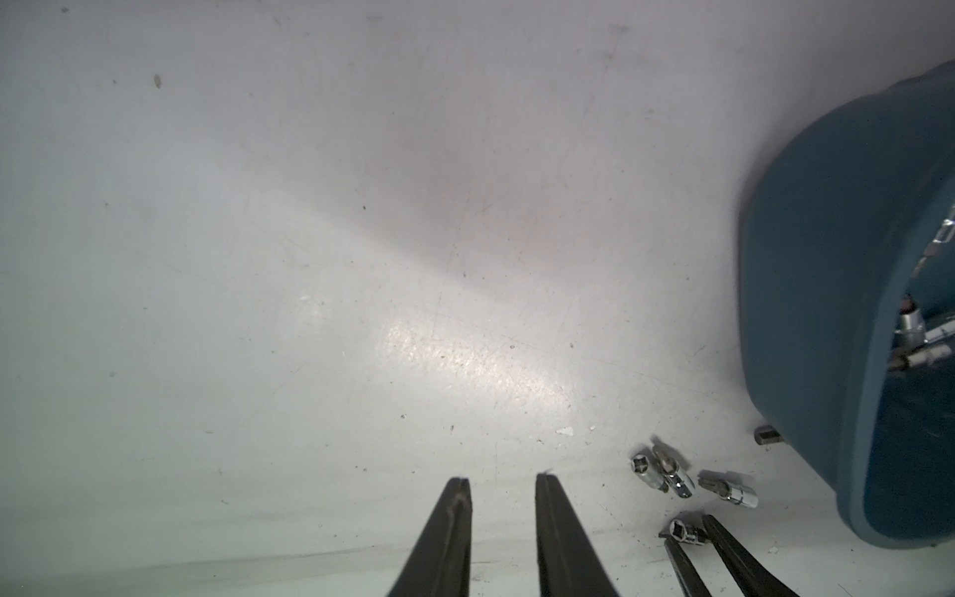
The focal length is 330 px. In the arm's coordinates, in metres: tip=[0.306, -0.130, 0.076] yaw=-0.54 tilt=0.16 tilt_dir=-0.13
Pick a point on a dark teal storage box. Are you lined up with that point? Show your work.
Dark teal storage box: pixel (853, 197)
Going straight down, the gripper lands at: (463, 359)
Offset right in the picture ≈ 0.118 m
Offset up in the picture ≈ 0.070 m
Picture right, in the arm's axes = (cos(yaw), sin(yaw)) = (cos(-0.54), sin(-0.54)) = (0.858, -0.514)
Picture up, in the arm's axes = (-sin(yaw), cos(yaw)) = (0.514, 0.858)
Move = offset right · picture right + offset up · picture up = 0.118 · (0.858, -0.514) + 0.070 · (0.514, 0.858) = (0.137, -0.001) m
Target = tip + move = (0.306, -0.130) + (0.137, -0.001) = (0.443, -0.131) m
Length of the move = √(0.137² + (-0.001)²) = 0.137 m
Lined up (within 0.02 m)? 0.137 ≥ 0.02, so no
